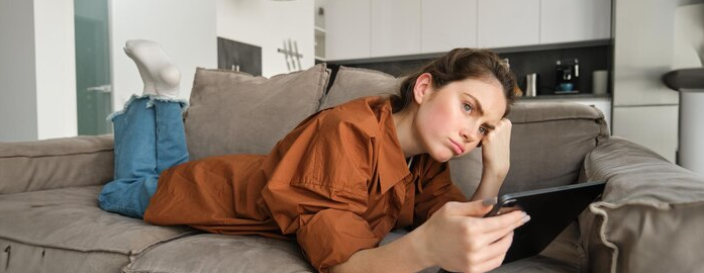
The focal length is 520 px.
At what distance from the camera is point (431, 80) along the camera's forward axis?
1101 millimetres

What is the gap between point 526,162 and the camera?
54.2 inches

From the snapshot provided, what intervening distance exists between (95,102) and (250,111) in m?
2.33

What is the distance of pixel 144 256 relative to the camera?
3.42ft

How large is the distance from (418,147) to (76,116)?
2.87 m

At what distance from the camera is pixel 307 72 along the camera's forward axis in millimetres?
1756

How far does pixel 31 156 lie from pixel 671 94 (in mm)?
4060

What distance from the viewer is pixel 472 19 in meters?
4.88

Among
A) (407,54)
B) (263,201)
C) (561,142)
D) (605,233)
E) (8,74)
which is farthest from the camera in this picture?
(407,54)

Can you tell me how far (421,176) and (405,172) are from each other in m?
0.21

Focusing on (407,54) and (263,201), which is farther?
(407,54)

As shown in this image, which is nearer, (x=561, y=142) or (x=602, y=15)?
(x=561, y=142)

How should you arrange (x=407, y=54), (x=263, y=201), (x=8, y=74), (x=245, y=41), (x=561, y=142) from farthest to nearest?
(x=407, y=54) > (x=245, y=41) > (x=8, y=74) > (x=561, y=142) > (x=263, y=201)

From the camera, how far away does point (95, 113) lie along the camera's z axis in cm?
352

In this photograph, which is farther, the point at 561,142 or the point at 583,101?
the point at 583,101

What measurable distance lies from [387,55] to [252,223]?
4.32m

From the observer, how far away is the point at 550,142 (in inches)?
53.7

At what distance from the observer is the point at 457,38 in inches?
195

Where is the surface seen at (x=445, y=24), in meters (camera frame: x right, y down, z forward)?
(0.90, -1.07, 4.98)

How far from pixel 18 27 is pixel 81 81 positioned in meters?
0.51

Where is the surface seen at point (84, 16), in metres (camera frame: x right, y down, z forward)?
(-1.84, -0.82, 3.47)

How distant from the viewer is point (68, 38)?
3.18m

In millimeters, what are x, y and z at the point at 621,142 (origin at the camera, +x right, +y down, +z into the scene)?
(672, 14, 1313)
